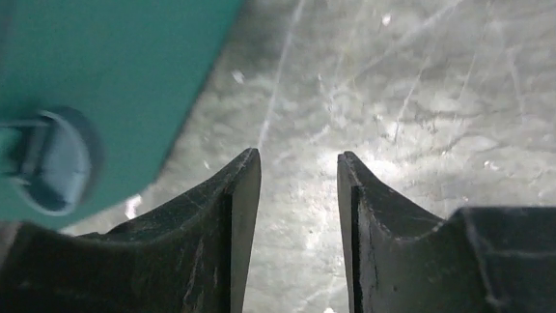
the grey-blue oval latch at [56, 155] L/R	left
